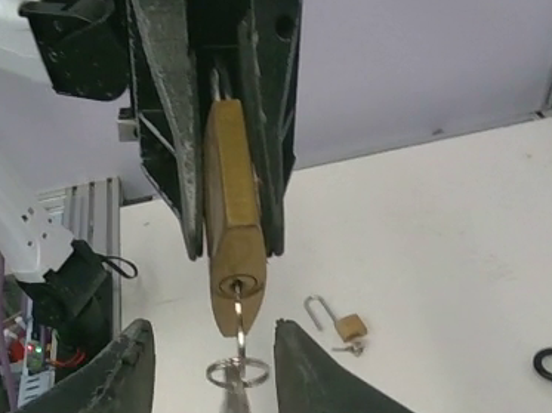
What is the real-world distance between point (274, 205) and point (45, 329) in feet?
2.048

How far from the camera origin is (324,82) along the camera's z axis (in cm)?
90.7

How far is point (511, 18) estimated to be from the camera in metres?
0.901

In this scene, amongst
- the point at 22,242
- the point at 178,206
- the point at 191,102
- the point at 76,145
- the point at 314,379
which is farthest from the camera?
the point at 76,145

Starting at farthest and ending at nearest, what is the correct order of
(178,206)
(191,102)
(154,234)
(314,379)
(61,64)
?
1. (154,234)
2. (61,64)
3. (178,206)
4. (191,102)
5. (314,379)

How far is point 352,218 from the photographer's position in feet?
2.666

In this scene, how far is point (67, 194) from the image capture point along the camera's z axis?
0.914 m

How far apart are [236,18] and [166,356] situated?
519 millimetres

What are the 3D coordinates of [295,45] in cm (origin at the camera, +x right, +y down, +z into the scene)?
(0.6, -5.9, 21.9)

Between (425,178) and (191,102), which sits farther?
(425,178)

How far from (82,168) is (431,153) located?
21.44 inches

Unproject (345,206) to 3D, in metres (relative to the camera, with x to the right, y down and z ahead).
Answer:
(0.097, 0.001, 0.832)

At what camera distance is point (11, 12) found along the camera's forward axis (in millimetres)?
354

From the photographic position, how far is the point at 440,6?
2.837 feet

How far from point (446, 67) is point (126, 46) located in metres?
0.702

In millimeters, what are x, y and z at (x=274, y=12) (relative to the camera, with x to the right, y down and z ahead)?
(-1, -68, 212)

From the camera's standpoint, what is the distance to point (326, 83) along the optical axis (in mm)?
910

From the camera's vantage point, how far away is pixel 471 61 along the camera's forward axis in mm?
935

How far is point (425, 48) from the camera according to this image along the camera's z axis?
2.961ft

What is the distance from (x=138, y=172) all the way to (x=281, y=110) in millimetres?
769

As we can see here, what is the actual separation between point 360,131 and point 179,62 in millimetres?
799

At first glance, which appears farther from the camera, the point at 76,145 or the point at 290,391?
the point at 76,145

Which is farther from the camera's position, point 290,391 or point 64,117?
point 64,117
